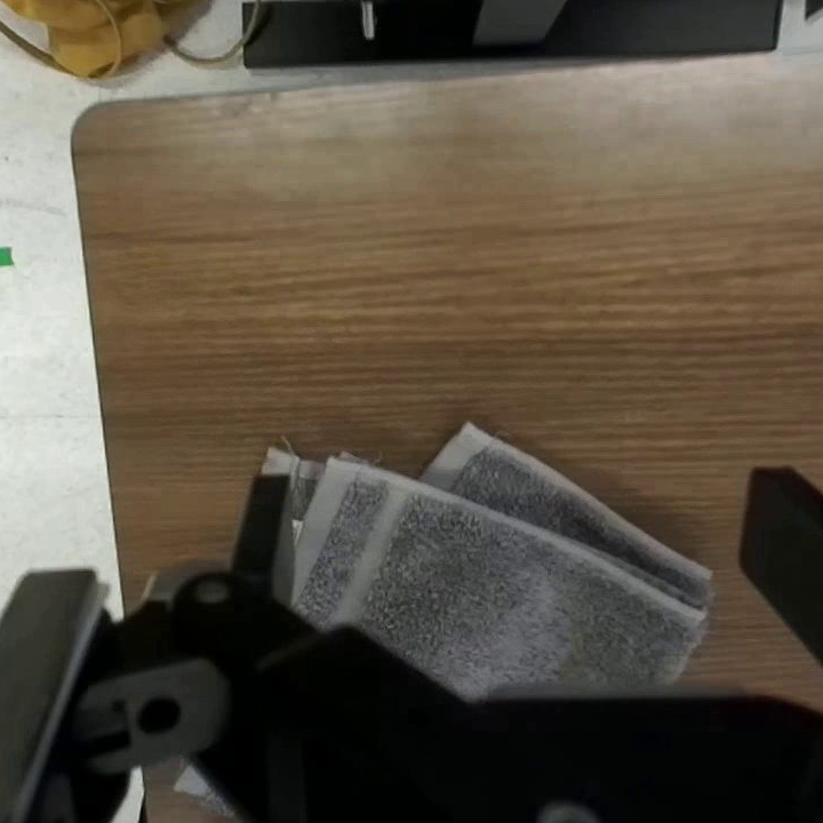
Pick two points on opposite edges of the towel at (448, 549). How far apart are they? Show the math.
True size ≈ 20.8 cm
Endpoints: (267, 462), (685, 665)
Size in the image = sqrt((685 - 267)^2 + (665 - 462)^2) = 465 px
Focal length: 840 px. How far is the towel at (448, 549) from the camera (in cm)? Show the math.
Depth = focal length * true size / size in the image = 840 * 20.8 / 465 = 37.6 cm
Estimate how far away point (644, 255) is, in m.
0.350
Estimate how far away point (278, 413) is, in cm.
36.7
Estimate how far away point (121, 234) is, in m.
0.355
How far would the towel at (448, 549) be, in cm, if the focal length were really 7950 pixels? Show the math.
Depth = focal length * true size / size in the image = 7950 * 20.8 / 465 = 355.6 cm
